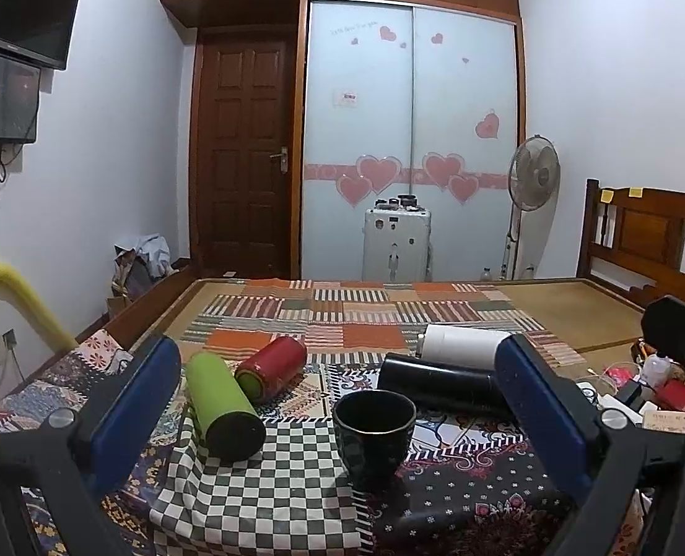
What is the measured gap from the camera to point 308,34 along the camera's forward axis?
2056mm

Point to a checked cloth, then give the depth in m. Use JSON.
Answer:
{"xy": [263, 505], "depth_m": 0.301}

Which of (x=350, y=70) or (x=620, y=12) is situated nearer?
(x=620, y=12)

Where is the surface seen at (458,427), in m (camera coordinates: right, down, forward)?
(0.140, 0.186, 0.426)

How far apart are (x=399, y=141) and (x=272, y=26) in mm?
1494

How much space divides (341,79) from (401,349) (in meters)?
1.84

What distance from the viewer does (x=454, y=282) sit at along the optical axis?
1.68 meters

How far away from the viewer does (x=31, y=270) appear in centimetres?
113.0

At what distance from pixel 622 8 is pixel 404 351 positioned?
1.85 metres

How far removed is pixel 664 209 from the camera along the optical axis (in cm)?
110.9

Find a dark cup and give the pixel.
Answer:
(374, 433)

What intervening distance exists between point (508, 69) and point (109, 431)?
2822mm

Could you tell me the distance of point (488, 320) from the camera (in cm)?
124.9

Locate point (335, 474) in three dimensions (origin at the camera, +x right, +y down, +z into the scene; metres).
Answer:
(-0.007, 0.202, 0.352)

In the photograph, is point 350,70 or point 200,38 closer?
point 350,70

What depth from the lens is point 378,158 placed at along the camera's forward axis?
231.9 cm

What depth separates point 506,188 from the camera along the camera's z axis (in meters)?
2.40

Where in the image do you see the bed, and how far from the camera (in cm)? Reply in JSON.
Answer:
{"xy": [574, 312], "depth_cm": 129.0}

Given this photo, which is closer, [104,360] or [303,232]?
[104,360]

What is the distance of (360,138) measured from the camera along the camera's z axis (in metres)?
2.28
